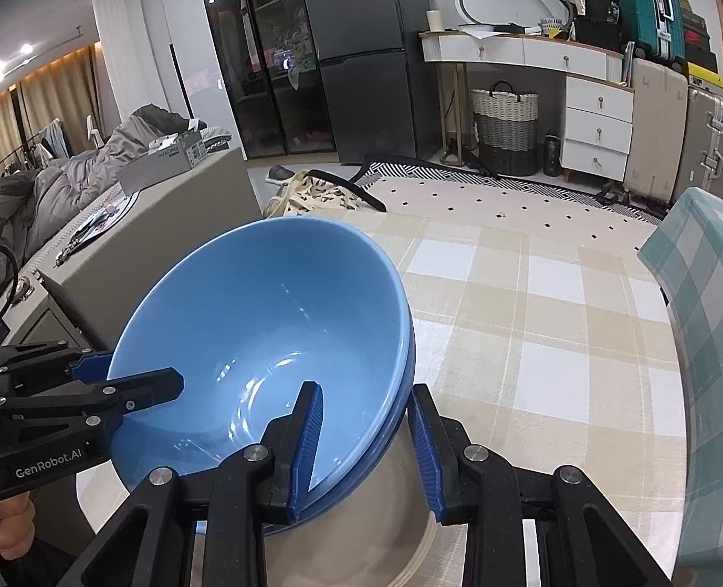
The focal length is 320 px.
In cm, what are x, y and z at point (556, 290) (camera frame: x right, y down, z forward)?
(22.5, -0.6, 32.3)

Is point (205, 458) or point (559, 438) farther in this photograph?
point (559, 438)

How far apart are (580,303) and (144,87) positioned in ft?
9.827

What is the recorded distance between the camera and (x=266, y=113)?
1.838 meters

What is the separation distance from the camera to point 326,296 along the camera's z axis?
0.591 feet

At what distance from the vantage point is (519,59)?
1003mm

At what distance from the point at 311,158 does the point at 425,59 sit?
97.6cm

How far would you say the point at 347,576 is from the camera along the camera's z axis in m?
0.149

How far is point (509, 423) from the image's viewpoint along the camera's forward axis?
224mm

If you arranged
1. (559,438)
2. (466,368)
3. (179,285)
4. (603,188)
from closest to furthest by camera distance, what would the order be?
(179,285) → (559,438) → (466,368) → (603,188)

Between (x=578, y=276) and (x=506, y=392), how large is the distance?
201 mm

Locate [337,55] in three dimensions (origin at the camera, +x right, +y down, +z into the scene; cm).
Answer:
(-12.4, -124.0, 133.1)

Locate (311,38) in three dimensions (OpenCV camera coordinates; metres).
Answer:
(-0.285, -1.451, 1.376)

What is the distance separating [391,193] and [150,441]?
1.383 meters

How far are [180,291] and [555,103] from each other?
1.800m

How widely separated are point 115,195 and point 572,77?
1.765 metres

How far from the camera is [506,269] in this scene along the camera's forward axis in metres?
0.363

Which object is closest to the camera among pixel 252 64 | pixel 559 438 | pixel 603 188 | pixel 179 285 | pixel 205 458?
pixel 205 458

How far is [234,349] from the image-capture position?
19.7cm

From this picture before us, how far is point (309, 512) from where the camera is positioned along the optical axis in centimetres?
8.4

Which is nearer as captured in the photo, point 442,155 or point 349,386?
point 349,386

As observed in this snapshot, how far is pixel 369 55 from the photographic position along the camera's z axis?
126.6cm

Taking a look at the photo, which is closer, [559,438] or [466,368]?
[559,438]
